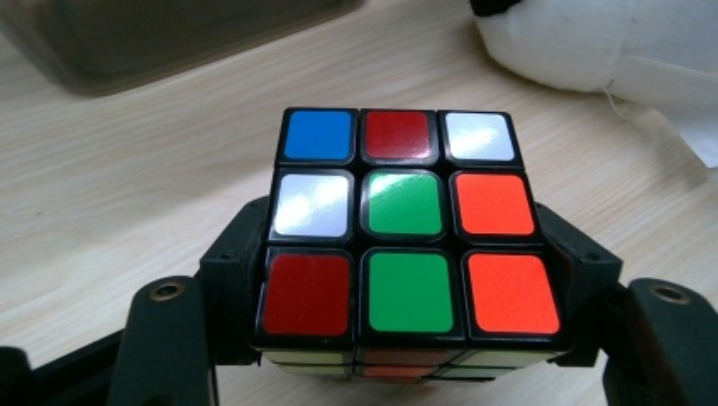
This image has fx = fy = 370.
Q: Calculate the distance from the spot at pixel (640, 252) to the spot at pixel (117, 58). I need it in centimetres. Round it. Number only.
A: 25
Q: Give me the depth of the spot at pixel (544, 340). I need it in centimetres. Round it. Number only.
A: 6
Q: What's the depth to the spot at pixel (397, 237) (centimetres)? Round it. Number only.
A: 7
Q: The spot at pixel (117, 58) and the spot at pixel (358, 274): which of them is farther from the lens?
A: spot at pixel (117, 58)
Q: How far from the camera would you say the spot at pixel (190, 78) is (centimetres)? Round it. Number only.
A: 20
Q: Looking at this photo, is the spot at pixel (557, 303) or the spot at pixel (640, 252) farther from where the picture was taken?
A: spot at pixel (640, 252)
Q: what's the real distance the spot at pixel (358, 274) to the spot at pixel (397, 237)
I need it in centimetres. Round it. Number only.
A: 1
